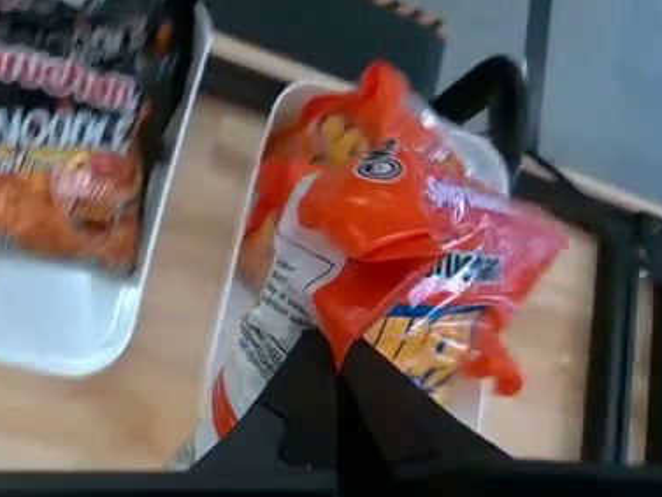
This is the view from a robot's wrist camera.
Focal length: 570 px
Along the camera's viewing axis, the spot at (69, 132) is 26.2 cm out.
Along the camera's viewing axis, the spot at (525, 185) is 44.2 cm out.
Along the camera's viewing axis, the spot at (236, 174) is 36.7 cm out.
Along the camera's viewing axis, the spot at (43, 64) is 24.7 cm out.
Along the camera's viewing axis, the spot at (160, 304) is 33.1 cm out.
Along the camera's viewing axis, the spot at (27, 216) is 27.2 cm out.
